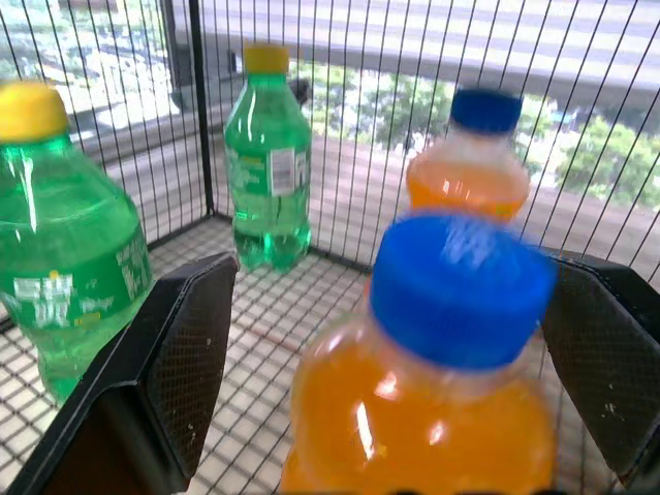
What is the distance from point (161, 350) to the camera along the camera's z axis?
0.204 ft

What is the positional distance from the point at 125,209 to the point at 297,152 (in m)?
0.139

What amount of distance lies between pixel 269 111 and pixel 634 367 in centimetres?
24.8

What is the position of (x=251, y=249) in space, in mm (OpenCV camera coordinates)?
(-61, 1, 316)

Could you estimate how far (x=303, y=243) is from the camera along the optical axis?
1.156ft

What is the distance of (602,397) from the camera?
0.237 ft

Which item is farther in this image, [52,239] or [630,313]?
[52,239]

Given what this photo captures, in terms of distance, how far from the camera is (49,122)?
5.97 inches

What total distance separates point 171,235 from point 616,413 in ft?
1.172

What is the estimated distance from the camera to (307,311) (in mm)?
295

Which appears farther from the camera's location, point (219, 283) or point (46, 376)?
point (46, 376)

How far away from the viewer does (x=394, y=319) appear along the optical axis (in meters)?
0.072

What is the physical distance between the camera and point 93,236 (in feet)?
0.551

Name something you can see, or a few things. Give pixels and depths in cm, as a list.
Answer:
- blue cap [461, 287]: 6.6 cm

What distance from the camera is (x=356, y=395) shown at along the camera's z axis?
0.077 metres

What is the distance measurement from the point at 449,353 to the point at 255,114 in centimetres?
23.6

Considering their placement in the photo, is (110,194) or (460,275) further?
(110,194)

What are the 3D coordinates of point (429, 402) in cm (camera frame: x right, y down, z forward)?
(1.7, 2.7, 7.1)
